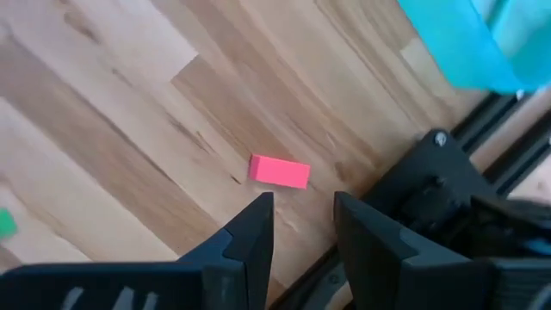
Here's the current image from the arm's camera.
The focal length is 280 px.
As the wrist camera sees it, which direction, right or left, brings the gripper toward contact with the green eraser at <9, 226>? Left
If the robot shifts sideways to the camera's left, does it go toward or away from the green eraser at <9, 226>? Toward
